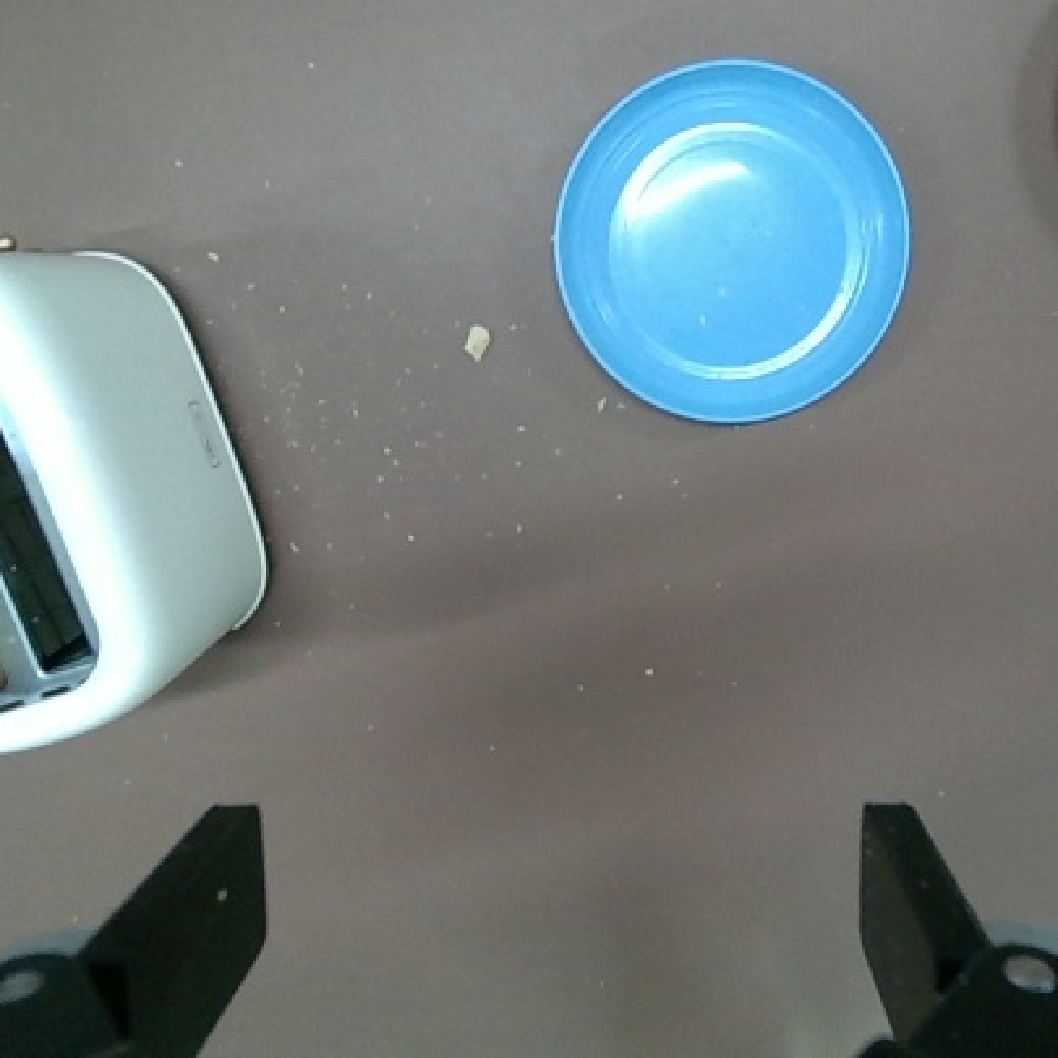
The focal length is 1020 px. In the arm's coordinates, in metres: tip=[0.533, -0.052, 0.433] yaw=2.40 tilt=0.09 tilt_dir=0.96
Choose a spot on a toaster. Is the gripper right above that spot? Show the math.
Toaster: pixel (37, 380)
Going straight down, the gripper lands at: (604, 412)
Offset right in the picture: about -0.239 m
Offset up in the picture: about 0.044 m
Picture right, in the arm's axes = (cos(yaw), sin(yaw)) = (cos(2.40), sin(2.40)) = (-0.737, 0.675)
Picture up, in the arm's axes = (-sin(yaw), cos(yaw)) = (-0.675, -0.737)
Move = offset right * picture right + offset up * picture up = -0.239 * (-0.737, 0.675) + 0.044 * (-0.675, -0.737) = (0.146, -0.194) m
Target = tip + move = (0.533, -0.052) + (0.146, -0.194) = (0.679, -0.246) m
Distance to move = sqrt(0.146^2 + (-0.194)^2) = 0.243 m
Lined up (within 0.02 m)? 0.243 >= 0.02, so no
